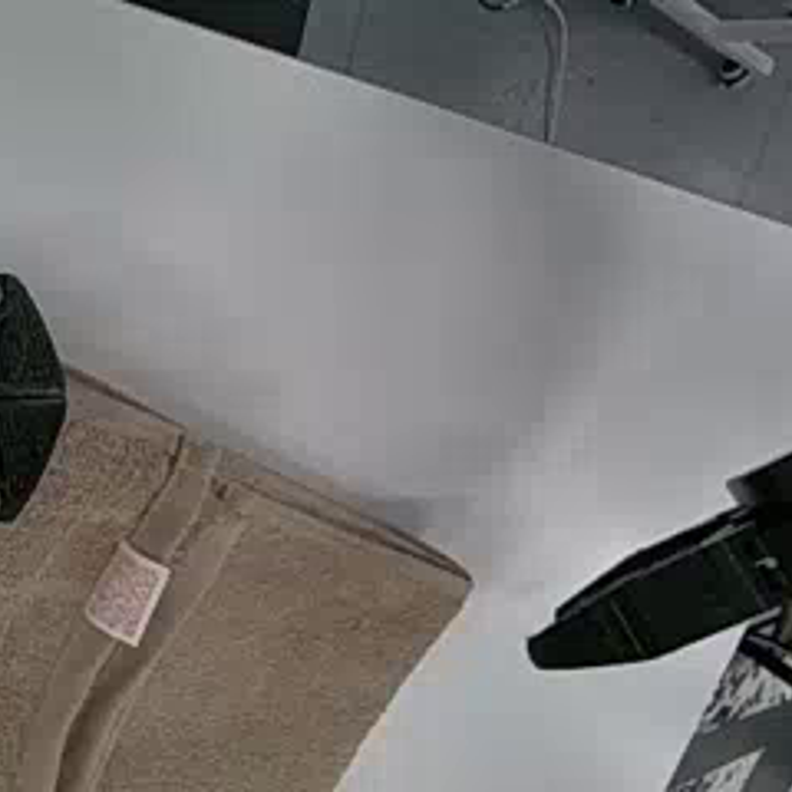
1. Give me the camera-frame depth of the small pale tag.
25.5 cm
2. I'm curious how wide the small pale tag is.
2.2 cm
